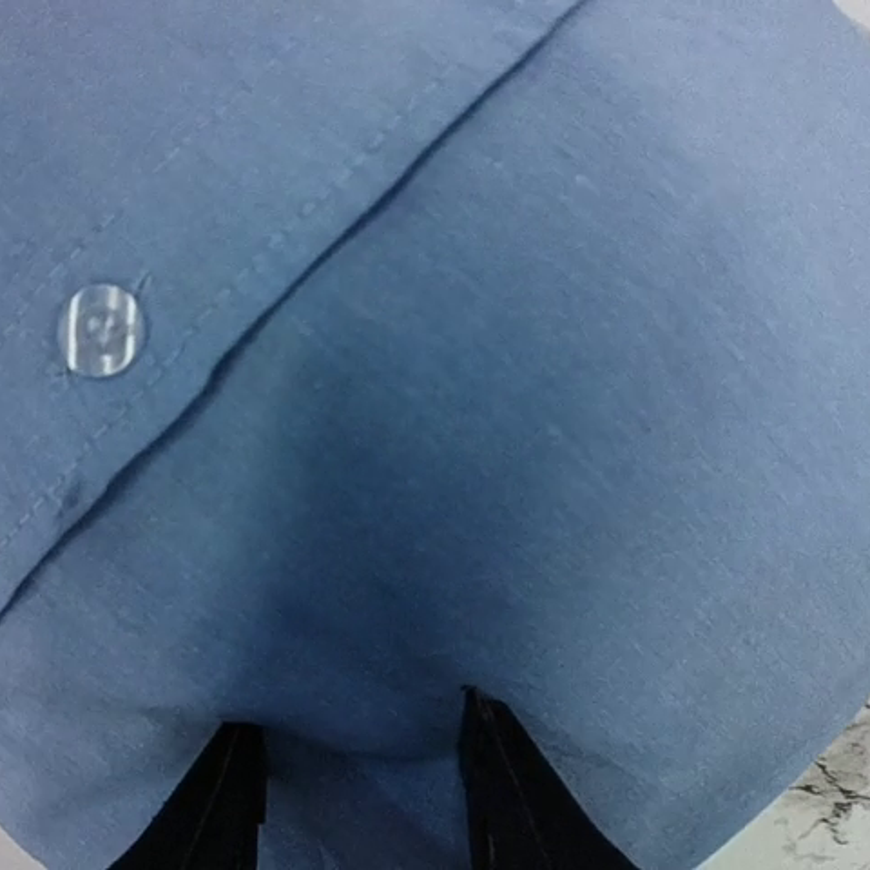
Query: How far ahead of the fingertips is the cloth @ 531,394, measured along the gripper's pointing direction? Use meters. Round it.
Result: 0.03 meters
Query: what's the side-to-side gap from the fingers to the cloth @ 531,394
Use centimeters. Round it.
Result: Right by 3 centimeters
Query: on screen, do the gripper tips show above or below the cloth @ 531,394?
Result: Below
